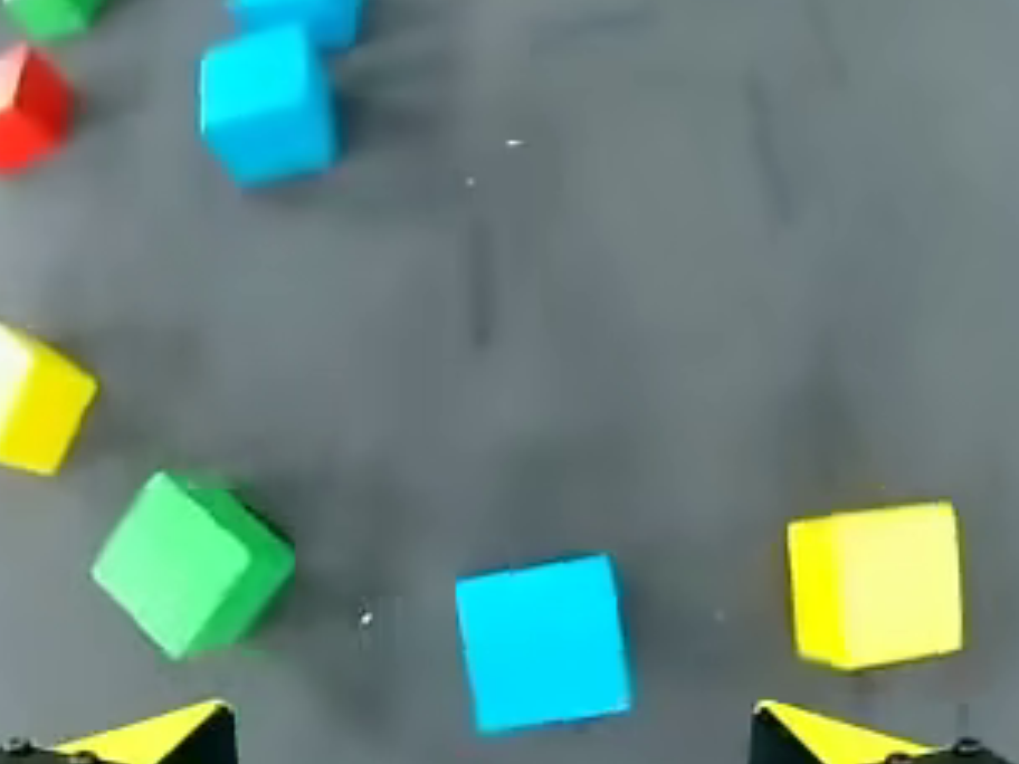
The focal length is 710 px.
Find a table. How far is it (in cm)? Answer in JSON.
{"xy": [832, 189], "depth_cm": 17.4}
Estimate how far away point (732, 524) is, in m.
0.16
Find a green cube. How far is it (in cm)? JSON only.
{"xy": [199, 557], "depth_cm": 13.5}
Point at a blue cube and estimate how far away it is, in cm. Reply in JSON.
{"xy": [548, 641], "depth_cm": 13.0}
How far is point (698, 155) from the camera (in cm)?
17.6
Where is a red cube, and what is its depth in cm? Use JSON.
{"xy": [11, 108], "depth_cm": 16.0}
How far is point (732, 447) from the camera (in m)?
0.17
